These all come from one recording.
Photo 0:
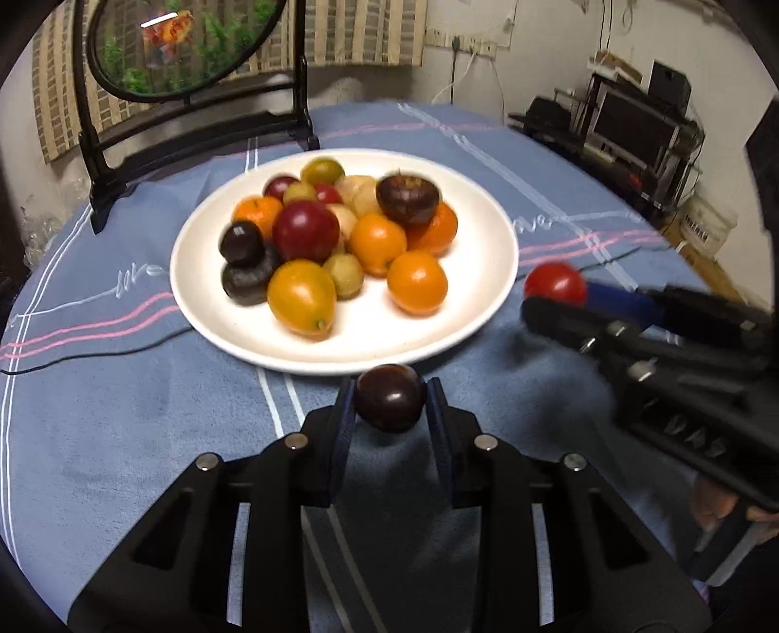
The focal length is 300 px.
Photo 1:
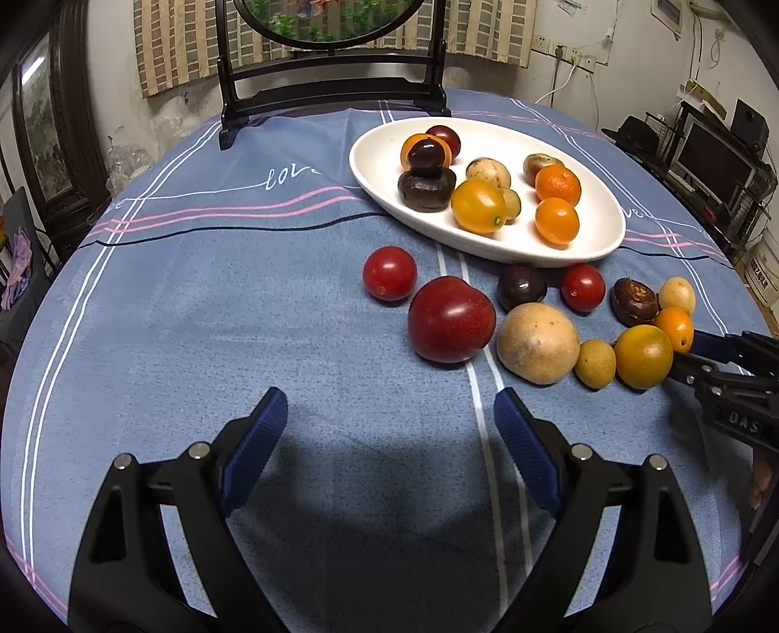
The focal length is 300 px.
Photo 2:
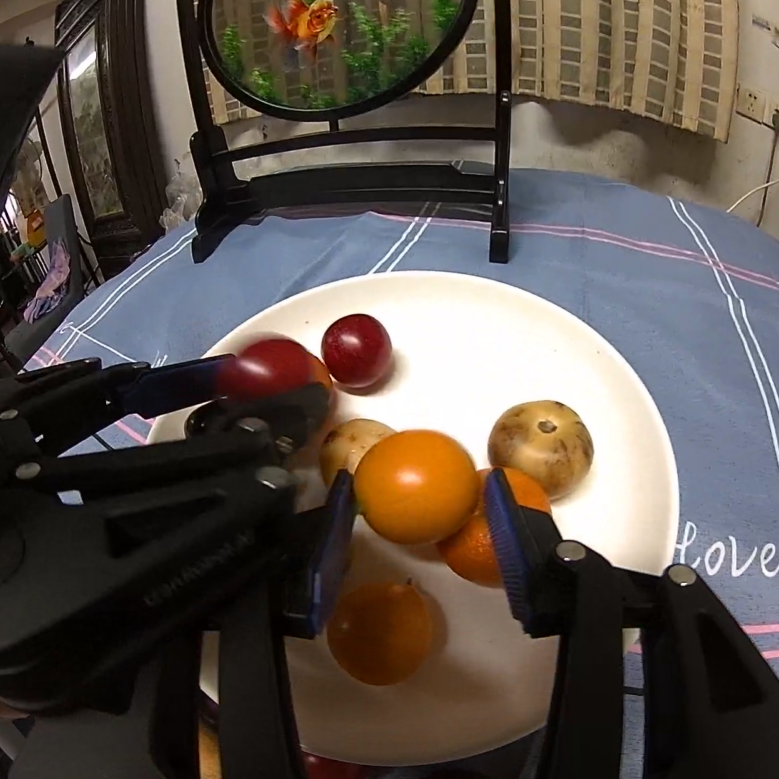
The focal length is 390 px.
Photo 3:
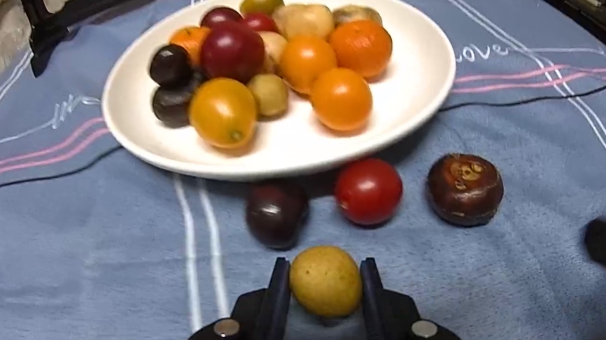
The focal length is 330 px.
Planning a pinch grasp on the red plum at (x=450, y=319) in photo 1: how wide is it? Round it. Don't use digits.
Four centimetres.
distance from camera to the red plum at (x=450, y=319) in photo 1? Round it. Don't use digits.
Thirteen centimetres.
